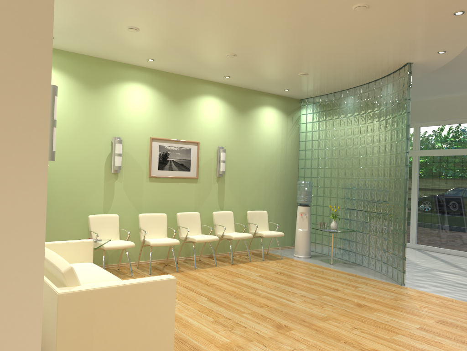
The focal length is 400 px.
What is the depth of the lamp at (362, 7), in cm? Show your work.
Edges: (352, 7), (368, 7)
True size ≈ 16.9 cm
Size in pixels = 368 − 352 = 16 px
Distance = focal length × true size / size in pixels = 400 × 16.9 / 16 = 422.5 cm
